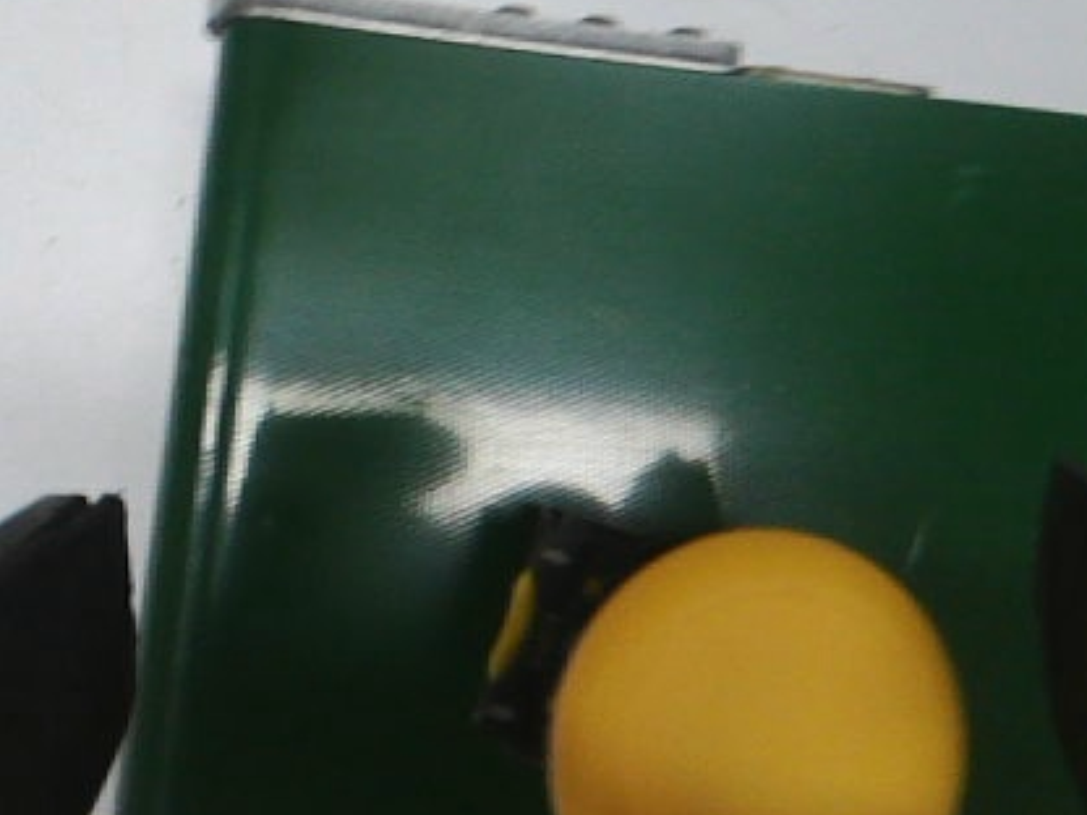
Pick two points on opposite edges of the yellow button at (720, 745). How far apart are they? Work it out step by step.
Actual size ~ 4.1 cm
Opposite edges: (552, 745), (965, 745)
Apparent size = 965 - 552 = 413 px
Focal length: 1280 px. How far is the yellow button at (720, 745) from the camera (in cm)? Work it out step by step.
Depth = focal length * actual size / apparent size = 1280 * 4.1 / 413 = 12.7 cm
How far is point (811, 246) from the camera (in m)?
0.196
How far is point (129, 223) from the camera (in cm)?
24.5
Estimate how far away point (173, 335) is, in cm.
24.3
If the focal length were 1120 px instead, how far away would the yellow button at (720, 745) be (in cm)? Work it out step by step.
Depth = focal length * actual size / apparent size = 1120 * 4.1 / 413 = 11.1 cm
